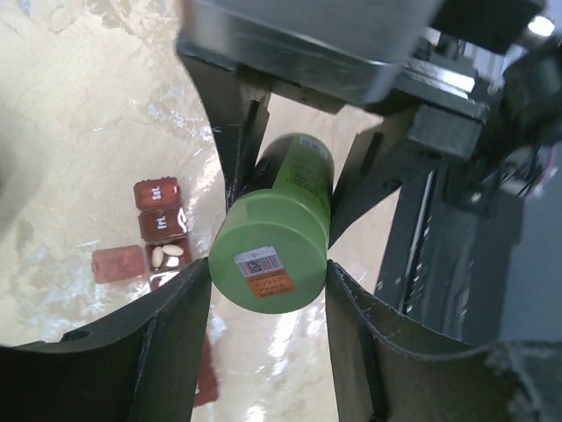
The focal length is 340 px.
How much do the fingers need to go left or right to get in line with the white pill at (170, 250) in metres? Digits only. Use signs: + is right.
-0.097
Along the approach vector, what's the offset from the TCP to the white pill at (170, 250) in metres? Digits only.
0.104
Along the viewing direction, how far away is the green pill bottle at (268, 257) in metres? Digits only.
0.136
